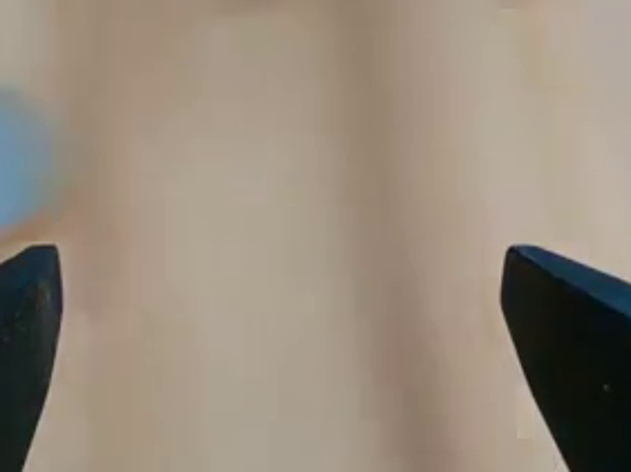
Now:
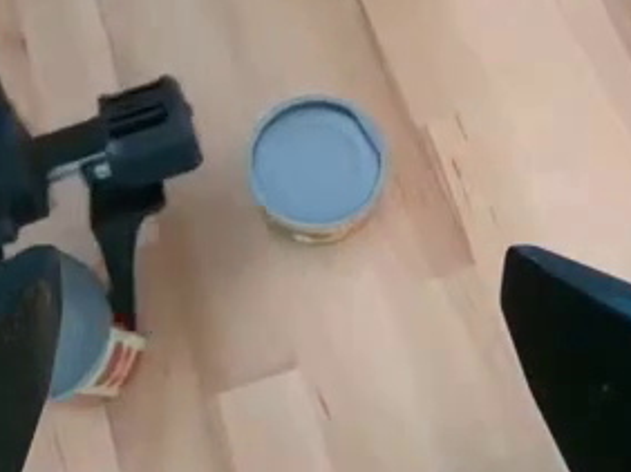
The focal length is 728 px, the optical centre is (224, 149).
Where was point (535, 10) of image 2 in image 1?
[277, 55]
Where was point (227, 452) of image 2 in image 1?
out of view
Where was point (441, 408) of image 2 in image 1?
[38, 459]
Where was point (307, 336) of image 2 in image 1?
out of view
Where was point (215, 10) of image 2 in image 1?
out of view
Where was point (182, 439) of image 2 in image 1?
out of view
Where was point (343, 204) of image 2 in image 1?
out of view
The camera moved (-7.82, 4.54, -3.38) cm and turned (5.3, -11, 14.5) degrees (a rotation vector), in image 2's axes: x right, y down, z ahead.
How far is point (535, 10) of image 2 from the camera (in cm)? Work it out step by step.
Same point in image 1: (277, 55)
Lens distortion: small
Corrected for the turn = (277, 55) rotated by (-5.3, 11, -14.5) degrees = (401, 92)
Shift in x = 401 - 535 = -134 px
Pixels from centre = 401 - 224 = 177 px
Depth = (focal length * move right - pixels from centre * move ahead) / shift = (728 * (-7.82) - 177 * (-3.38)) / (-134) = (-5692.96 - (-598.26)) / (-134) = -5094.7 / (-134) = 38.0 cm
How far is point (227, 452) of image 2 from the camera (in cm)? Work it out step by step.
Same point in image 1: out of view, so can't triangulate
Estimated depth ~ 32.3 cm
